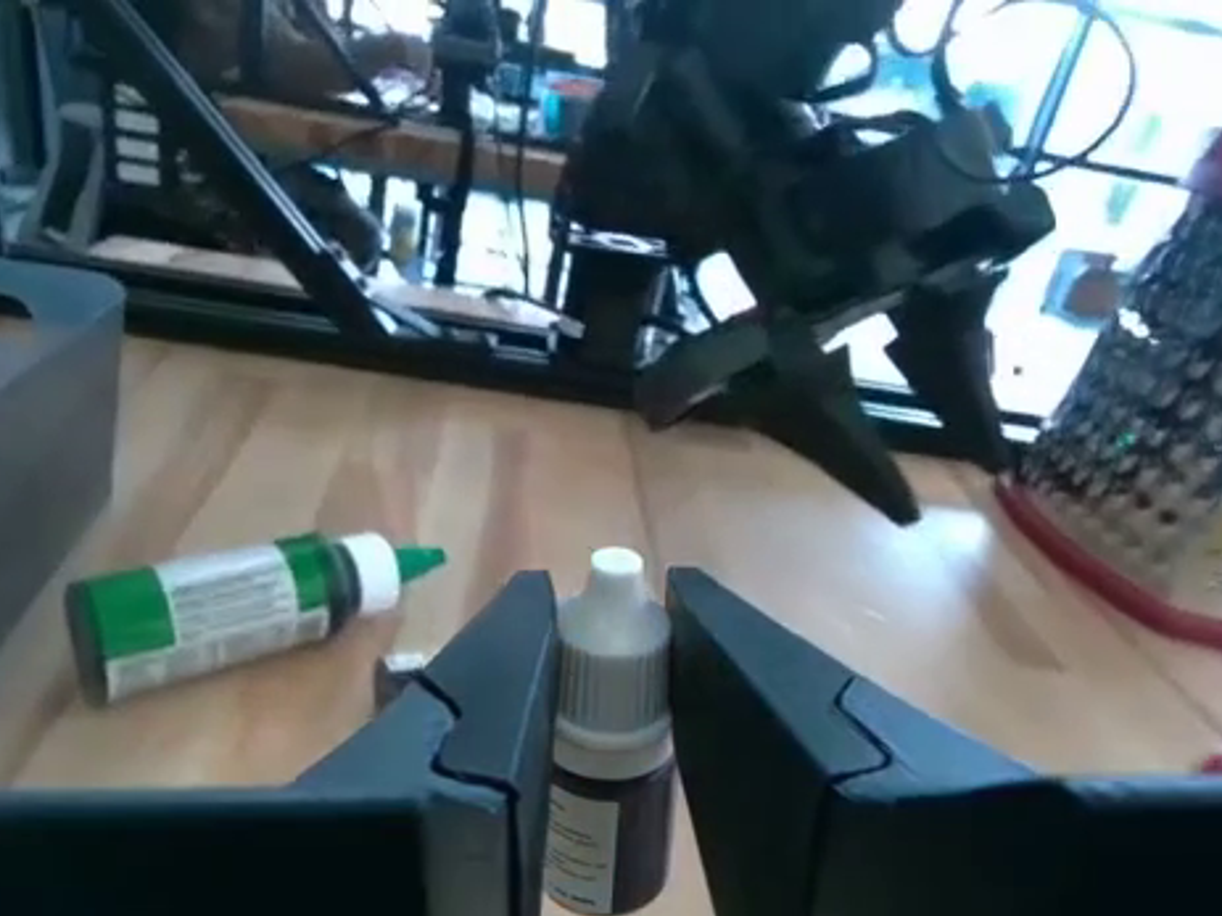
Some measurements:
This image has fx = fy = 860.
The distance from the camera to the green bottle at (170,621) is 0.241 meters.
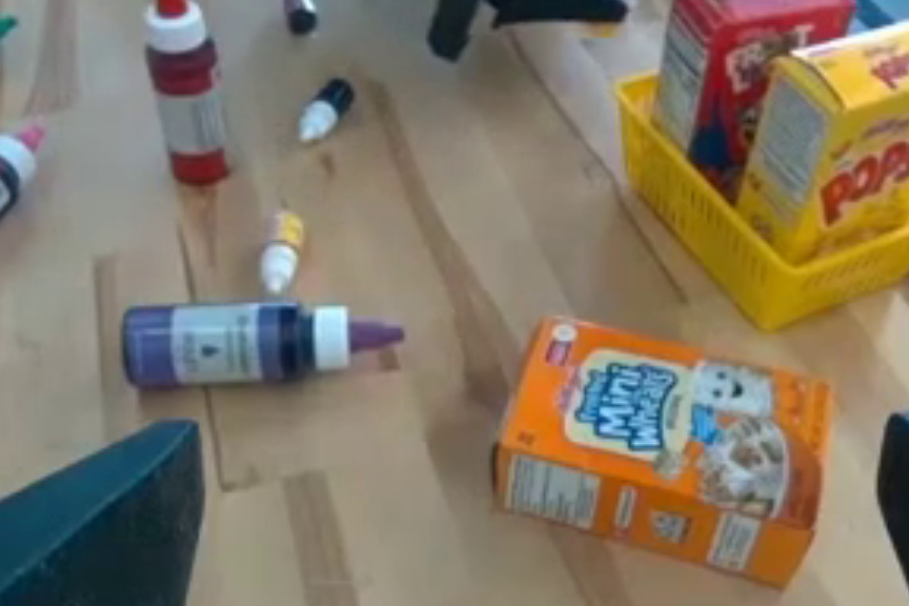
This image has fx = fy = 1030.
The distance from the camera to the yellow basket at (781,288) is 0.459 meters.
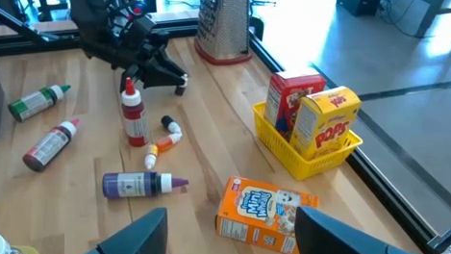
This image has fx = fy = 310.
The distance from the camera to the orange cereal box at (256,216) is 0.389 meters.
